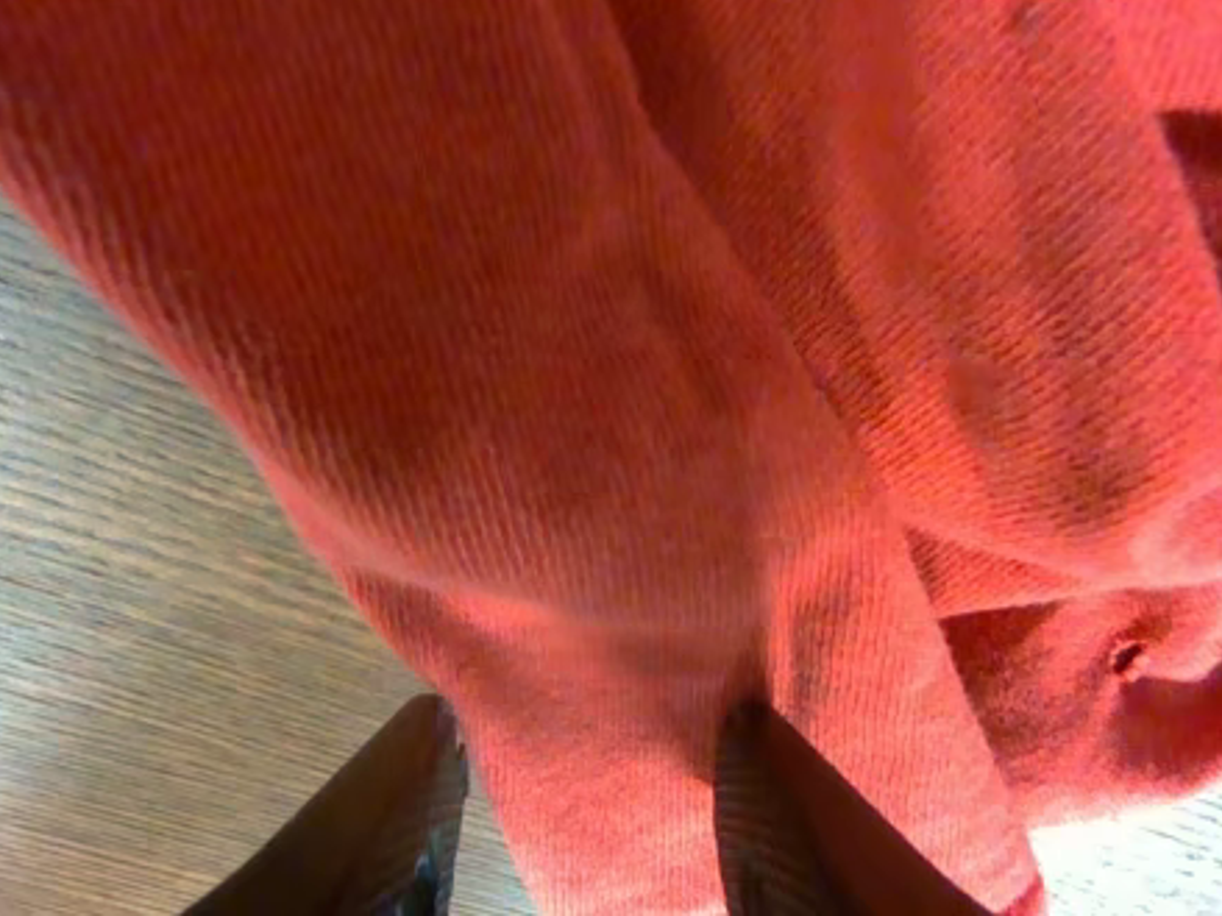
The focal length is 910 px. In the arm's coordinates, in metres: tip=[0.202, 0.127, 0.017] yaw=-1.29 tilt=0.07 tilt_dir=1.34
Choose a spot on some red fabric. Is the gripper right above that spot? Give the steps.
Red fabric: pixel (805, 293)
Where the gripper would land: (589, 683)
Offset right in the picture ≈ 0.023 m
Offset up in the picture ≈ 0.043 m
Picture right, in the arm's axes = (cos(yaw), sin(yaw)) = (cos(-1.29), sin(-1.29)) = (0.277, -0.961)
Picture up, in the arm's axes = (-sin(yaw), cos(yaw)) = (0.961, 0.277)
Move = offset right * picture right + offset up * picture up = 0.023 * (0.277, -0.961) + 0.043 * (0.961, 0.277) = (0.048, -0.010) m
Goal = tip + move = (0.202, 0.127) + (0.048, -0.010) = (0.250, 0.117) m
Length of the move = sqrt(0.048^2 + (-0.010)^2) = 0.049 m
Lined up (within 0.02 m)? 0.049 >= 0.02, so no
